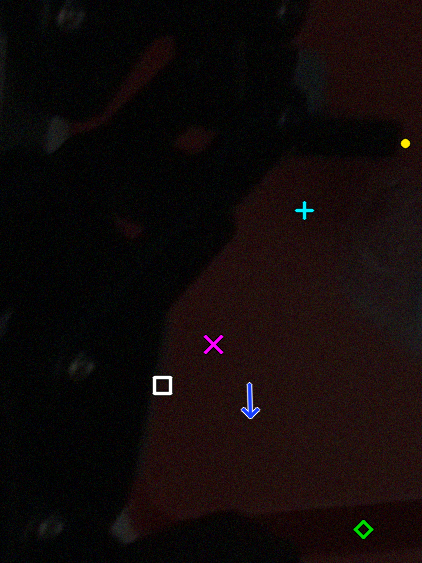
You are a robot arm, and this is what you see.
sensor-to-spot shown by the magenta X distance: 60.6 centimeters
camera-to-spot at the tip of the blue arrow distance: 61.0 centimeters
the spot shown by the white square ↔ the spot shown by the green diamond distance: 12.4 centimeters
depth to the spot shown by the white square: 61.1 centimeters
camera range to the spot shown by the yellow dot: 58.2 centimeters
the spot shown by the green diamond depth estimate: 60.3 centimeters
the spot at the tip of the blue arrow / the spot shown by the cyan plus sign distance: 11.0 centimeters
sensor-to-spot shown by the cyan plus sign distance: 59.2 centimeters
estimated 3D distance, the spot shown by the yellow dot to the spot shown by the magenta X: 14.1 centimeters
